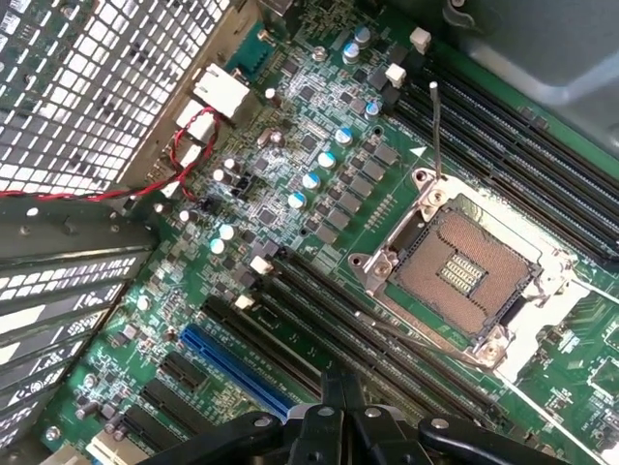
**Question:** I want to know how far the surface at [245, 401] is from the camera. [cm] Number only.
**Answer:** 21.6

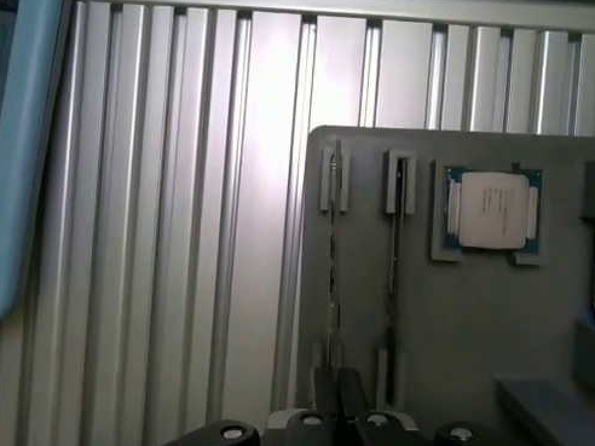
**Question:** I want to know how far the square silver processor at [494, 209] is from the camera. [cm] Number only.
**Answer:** 26.4

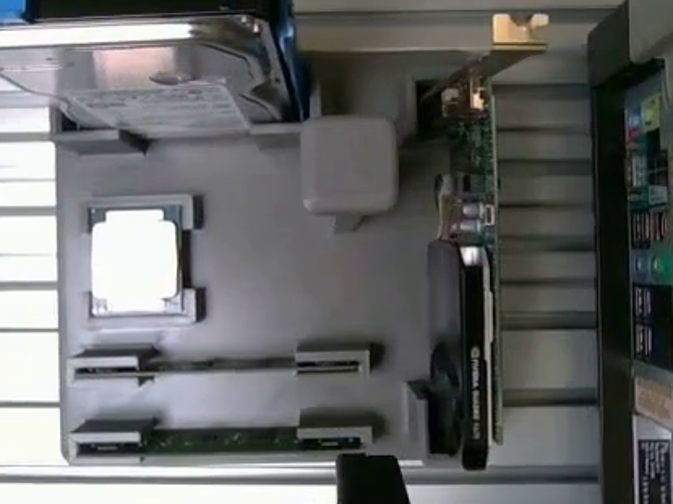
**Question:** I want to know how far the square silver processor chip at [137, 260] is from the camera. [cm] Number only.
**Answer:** 31.3

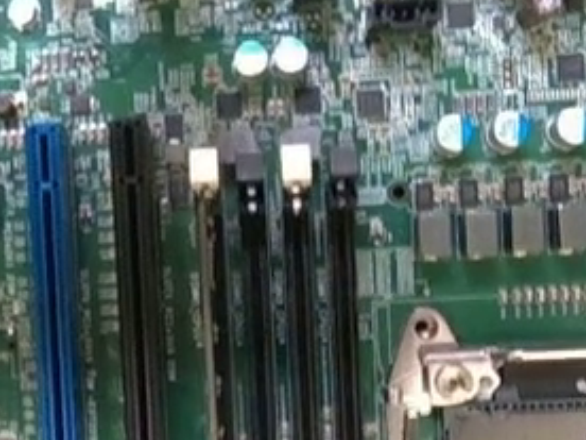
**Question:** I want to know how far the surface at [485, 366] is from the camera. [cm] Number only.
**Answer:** 20.4

